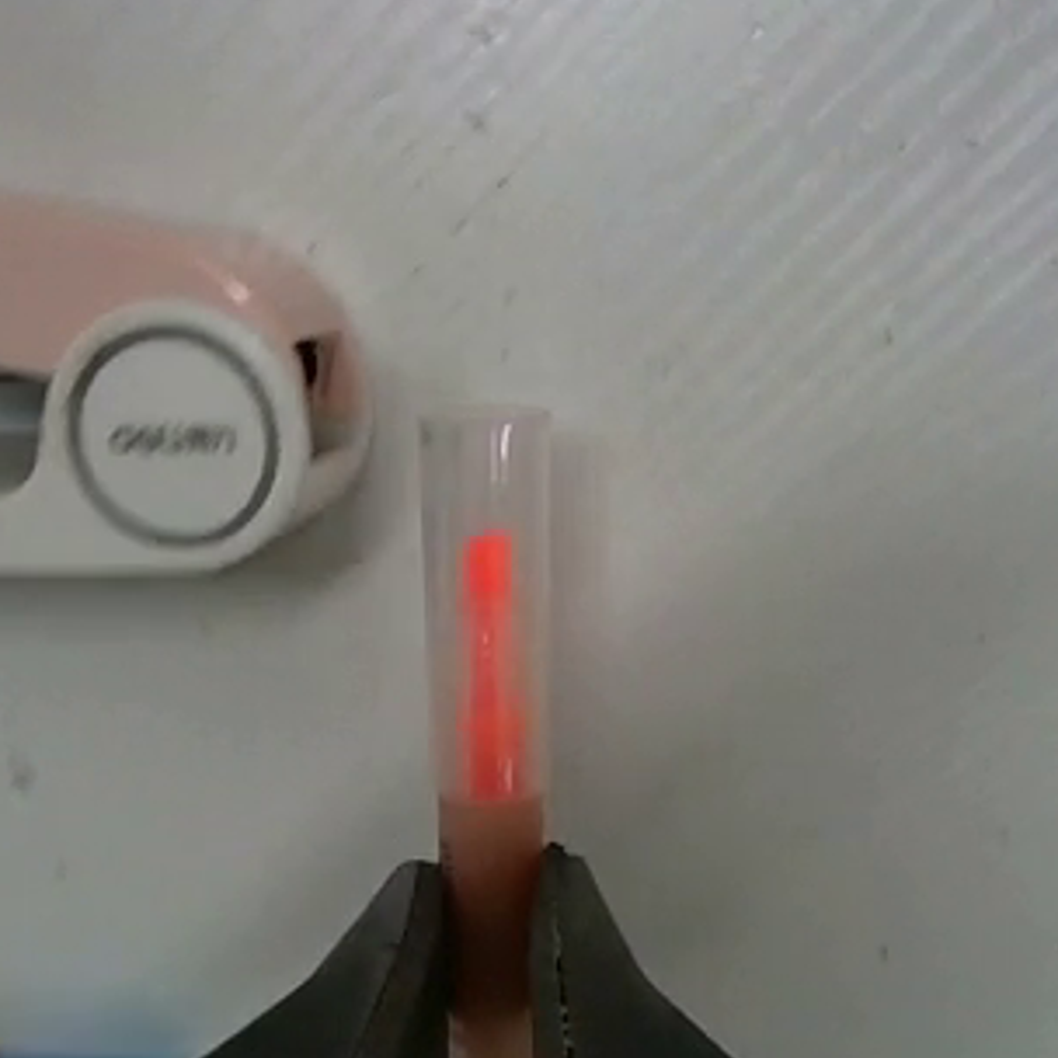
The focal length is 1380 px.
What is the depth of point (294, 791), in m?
0.17
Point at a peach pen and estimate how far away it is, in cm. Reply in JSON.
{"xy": [488, 450], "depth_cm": 14.2}
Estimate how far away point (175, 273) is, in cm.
12.9
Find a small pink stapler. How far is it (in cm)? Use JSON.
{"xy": [102, 391], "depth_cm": 13.1}
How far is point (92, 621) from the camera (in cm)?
16.7
